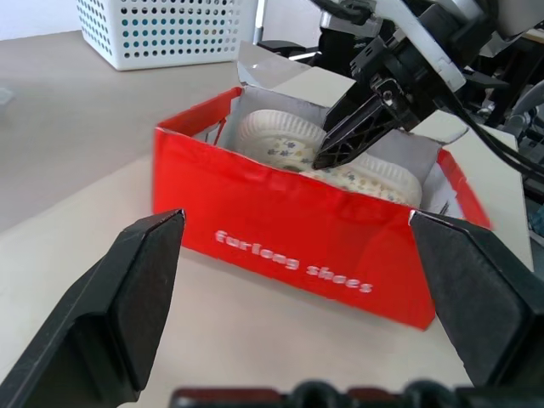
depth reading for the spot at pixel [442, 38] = 7 inches
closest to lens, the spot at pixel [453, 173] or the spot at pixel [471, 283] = the spot at pixel [471, 283]
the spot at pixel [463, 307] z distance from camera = 3 inches
